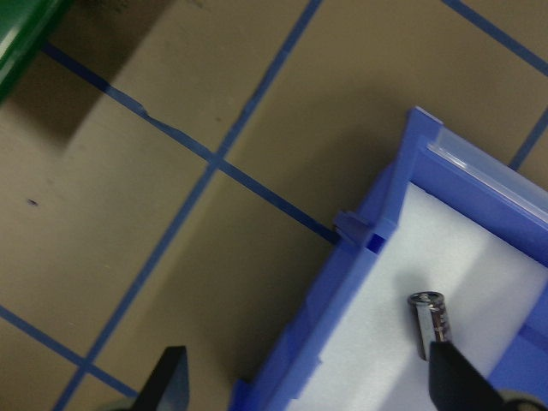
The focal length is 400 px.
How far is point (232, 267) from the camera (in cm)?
37.5
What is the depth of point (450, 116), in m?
0.37
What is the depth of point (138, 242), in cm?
36.8
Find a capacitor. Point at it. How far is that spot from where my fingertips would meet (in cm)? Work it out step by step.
Where the fingertips would meet: at (305, 351), depth ≈ 16.0 cm
Capacitor: at (426, 304), depth ≈ 36.2 cm
Forward = object depth − fingertip depth = 36.2 − 16.0 = 20.2 cm
Right of the fingertips ≈ 12.4 cm
Down from the fingertips ≈ 3.3 cm
Straight-line distance = √(forward² + right² + down²) = √(20.2² + 12.4² + 3.3²) = 23.9 cm
